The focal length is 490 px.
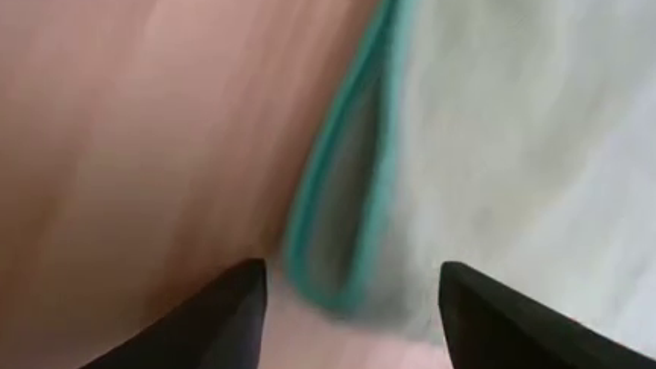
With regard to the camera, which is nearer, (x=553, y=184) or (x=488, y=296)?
(x=488, y=296)

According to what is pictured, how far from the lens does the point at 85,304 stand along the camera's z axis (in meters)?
0.084

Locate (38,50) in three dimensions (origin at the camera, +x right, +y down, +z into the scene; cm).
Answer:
(-4.3, -2.0, 7.2)

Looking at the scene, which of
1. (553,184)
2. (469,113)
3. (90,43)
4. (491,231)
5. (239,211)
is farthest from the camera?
(553,184)

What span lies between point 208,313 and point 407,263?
0.077m

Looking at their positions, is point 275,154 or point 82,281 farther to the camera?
point 275,154

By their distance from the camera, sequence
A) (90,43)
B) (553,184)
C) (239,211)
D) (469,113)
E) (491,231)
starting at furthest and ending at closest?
(553,184) → (491,231) → (469,113) → (239,211) → (90,43)

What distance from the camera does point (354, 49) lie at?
11.2cm

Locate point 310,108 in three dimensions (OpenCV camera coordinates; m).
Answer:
(-0.004, -0.016, 0.107)

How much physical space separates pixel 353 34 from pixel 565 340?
74mm

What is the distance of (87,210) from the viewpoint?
8.1cm

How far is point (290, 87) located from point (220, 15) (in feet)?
0.067

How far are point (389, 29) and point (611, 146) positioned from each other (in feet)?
0.486

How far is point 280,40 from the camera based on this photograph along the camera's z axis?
0.323ft

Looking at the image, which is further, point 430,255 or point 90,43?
point 430,255

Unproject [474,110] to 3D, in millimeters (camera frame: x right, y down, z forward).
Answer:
(43, -22, 147)

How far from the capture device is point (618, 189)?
0.769ft

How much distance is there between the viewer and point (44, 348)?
0.266 feet

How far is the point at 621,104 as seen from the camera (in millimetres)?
214

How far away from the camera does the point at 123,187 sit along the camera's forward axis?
8.4 centimetres

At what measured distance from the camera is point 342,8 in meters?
0.107

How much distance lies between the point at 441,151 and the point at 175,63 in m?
0.081
